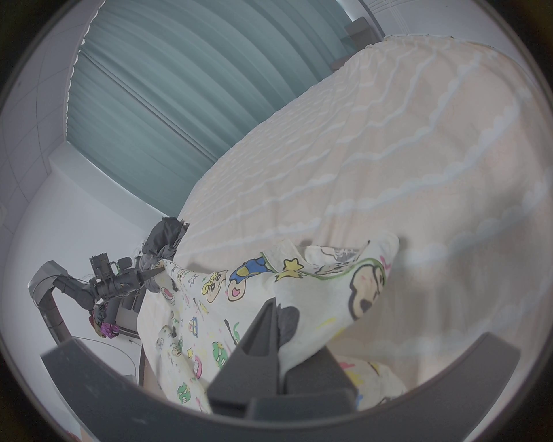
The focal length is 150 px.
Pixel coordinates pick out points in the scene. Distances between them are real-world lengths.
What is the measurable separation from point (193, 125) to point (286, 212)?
5.026 feet

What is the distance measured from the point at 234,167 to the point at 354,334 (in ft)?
2.469

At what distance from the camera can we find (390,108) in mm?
185

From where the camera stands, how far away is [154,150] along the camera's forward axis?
4.382 feet

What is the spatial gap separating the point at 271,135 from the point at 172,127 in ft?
4.267

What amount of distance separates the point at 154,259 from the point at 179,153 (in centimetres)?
132.1

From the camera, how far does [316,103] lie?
1.510 feet

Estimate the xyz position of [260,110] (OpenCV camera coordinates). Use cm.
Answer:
(-13.8, -95.7, 109.3)

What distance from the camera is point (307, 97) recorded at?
595mm

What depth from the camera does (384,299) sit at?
0.105 m

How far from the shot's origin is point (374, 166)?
0.561 feet

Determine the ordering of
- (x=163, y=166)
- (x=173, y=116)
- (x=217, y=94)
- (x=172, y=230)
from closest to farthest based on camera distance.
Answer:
(x=172, y=230) < (x=217, y=94) < (x=173, y=116) < (x=163, y=166)

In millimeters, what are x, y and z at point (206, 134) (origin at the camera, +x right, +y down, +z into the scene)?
(-689, -857, 1264)

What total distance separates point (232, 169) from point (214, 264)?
1.756ft

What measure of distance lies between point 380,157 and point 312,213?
0.420 ft

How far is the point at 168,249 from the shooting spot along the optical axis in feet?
2.134

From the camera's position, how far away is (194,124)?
1170 millimetres

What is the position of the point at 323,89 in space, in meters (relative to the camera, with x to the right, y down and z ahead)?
(0.215, -0.605, 0.522)

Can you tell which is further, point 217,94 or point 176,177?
point 176,177

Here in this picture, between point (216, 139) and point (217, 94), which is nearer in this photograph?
point (217, 94)

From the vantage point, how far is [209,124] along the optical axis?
1.182 metres

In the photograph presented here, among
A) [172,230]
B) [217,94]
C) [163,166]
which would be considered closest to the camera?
[172,230]

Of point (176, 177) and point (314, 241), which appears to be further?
point (176, 177)
